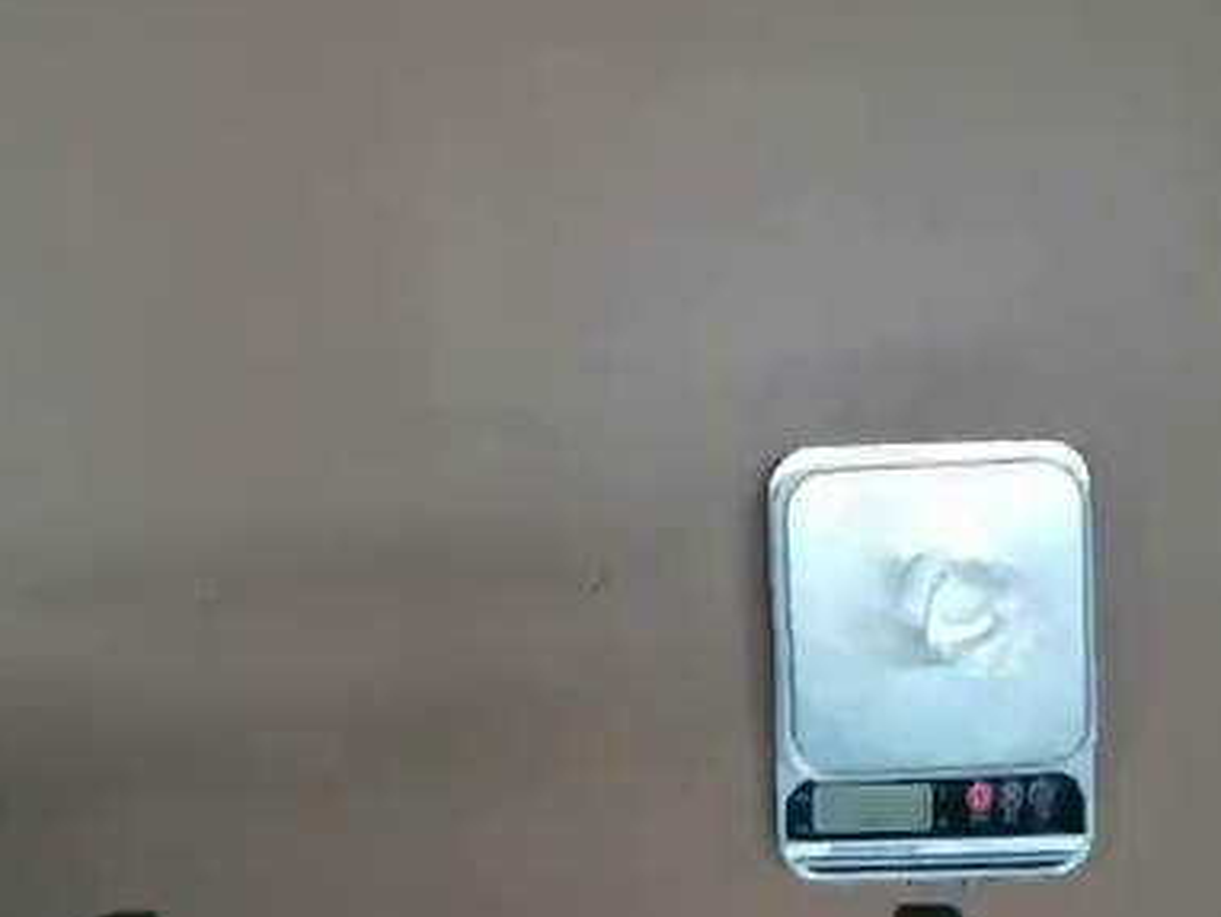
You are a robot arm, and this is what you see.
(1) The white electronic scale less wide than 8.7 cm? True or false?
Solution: False.
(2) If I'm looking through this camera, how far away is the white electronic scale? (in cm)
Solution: About 56.2 cm.
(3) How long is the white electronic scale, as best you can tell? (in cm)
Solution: About 20.4 cm.
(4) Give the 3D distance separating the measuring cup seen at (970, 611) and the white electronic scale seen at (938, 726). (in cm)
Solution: About 5.5 cm.
